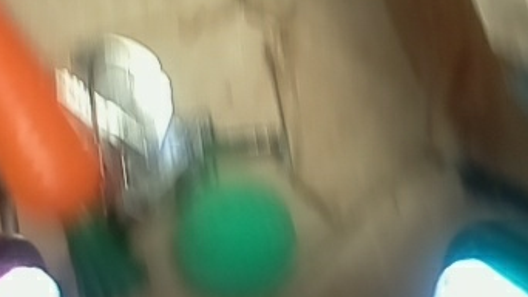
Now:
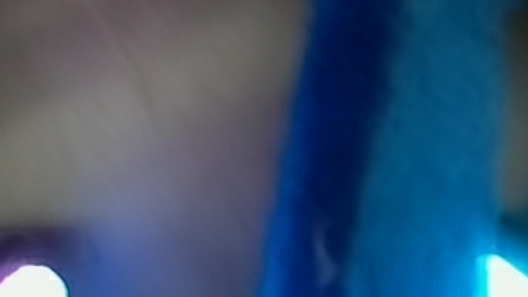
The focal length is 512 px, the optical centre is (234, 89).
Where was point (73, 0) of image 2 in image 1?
out of view
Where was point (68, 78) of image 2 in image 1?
out of view
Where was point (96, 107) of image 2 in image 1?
out of view
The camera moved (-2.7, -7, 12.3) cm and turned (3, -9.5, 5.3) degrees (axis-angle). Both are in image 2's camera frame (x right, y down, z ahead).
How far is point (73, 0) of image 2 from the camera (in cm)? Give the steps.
Same point in image 1: out of view, so can't triangulate
Depth: about 6.6 cm
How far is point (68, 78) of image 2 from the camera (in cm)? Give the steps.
Same point in image 1: out of view, so can't triangulate
Depth: about 6.7 cm
